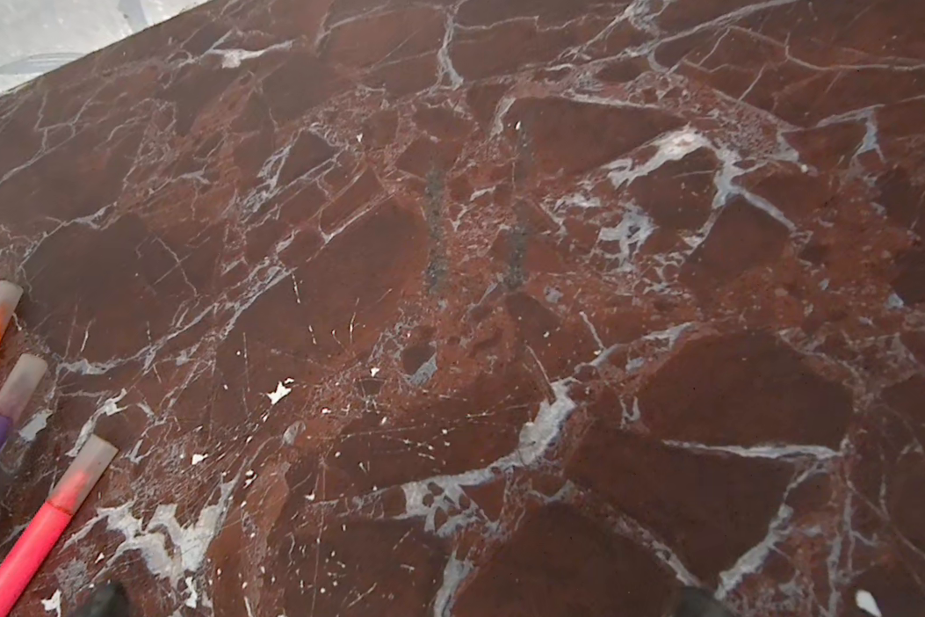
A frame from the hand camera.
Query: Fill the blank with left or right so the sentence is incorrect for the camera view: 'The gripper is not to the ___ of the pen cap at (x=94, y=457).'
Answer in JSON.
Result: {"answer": "right"}
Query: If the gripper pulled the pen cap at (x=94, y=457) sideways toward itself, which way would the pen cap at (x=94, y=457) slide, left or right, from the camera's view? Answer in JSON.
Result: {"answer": "right"}
